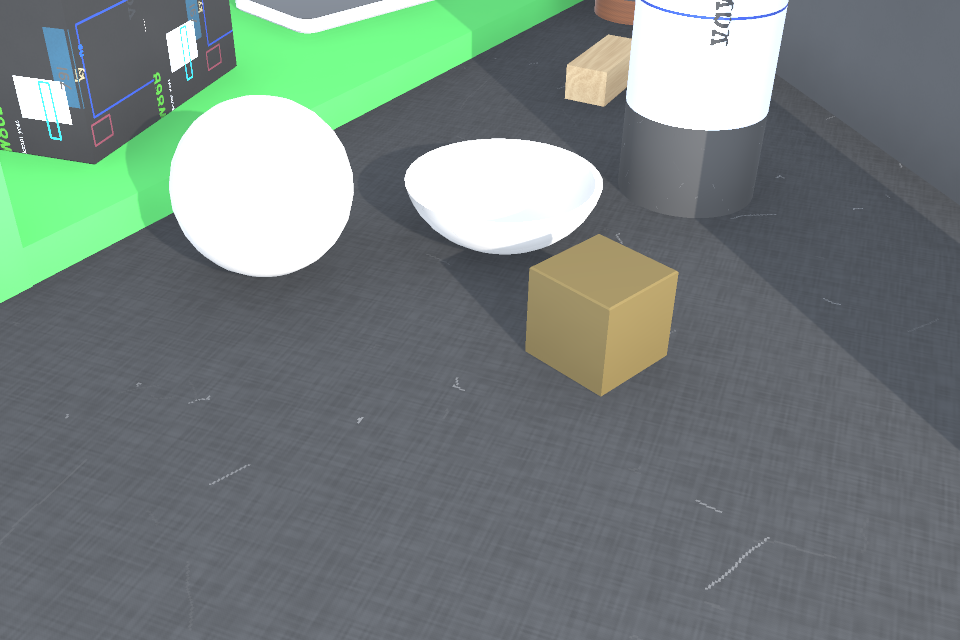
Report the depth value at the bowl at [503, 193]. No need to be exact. 442 millimetres.
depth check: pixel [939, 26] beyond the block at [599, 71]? No.
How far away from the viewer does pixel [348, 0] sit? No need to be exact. 609 millimetres.
